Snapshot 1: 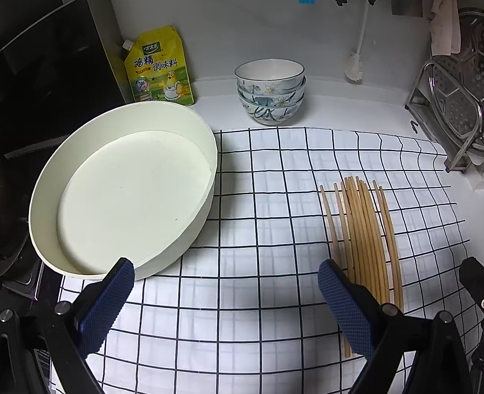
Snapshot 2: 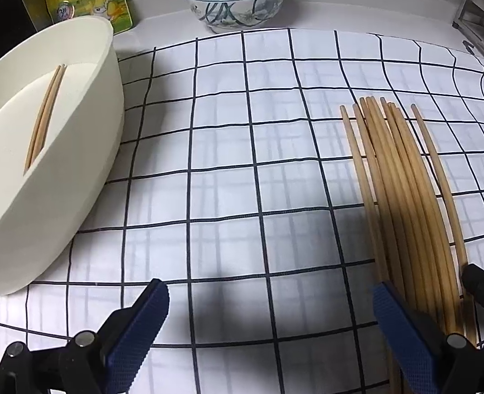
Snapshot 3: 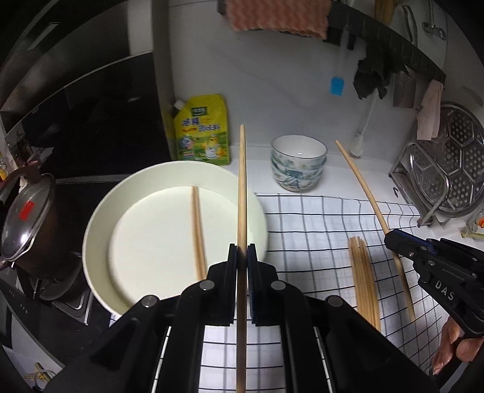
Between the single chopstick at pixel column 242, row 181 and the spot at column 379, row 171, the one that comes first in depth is the single chopstick at pixel column 242, row 181.
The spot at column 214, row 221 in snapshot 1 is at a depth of 11.8 in.
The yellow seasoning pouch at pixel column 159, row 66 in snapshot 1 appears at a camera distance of 15.0 in.
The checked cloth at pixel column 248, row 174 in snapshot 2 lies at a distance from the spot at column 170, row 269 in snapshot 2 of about 3.2 in.
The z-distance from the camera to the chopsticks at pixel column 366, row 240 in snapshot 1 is 10.8 in.
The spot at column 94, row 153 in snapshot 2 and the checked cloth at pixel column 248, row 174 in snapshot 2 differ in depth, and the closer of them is the spot at column 94, row 153 in snapshot 2.
